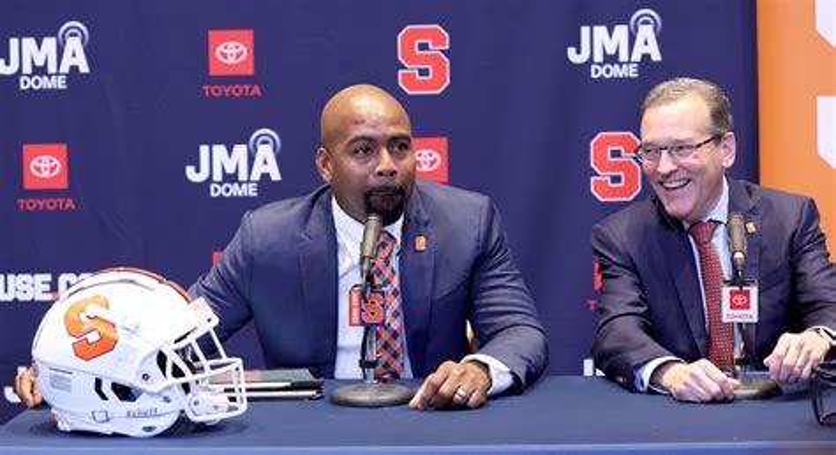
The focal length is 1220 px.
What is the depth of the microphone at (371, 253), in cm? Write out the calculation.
Edge pixels: (377, 214), (363, 293)
True span across the line of sight ≈ 17.4 cm
Apparent span = √((377 - 363)² + (293 - 214)²) = 80 px
Depth = focal length · true span / apparent span = 1220 · 17.4 / 80 = 265.4 cm
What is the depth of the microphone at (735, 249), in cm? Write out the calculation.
Edge pixels: (735, 211), (739, 287)
True span across the line of sight ≈ 16.5 cm
Apparent span = √((739 - 735)² + (287 - 211)²) = 76 px
Depth = focal length · true span / apparent span = 1220 · 16.5 / 76 = 264.9 cm
